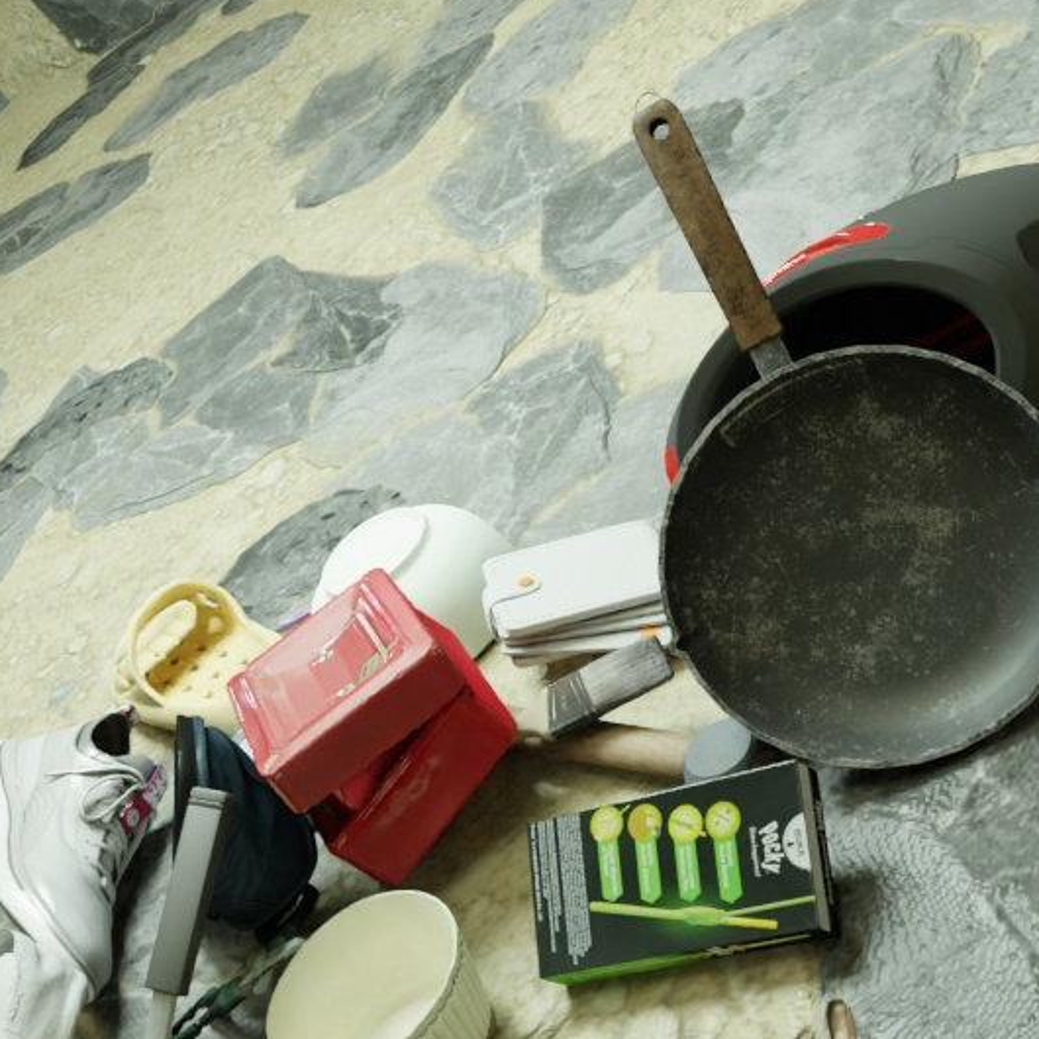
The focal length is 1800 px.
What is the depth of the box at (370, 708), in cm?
104.0
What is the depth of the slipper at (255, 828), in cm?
102.2
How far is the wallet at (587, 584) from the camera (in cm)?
107.4
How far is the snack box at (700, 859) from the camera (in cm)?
87.3
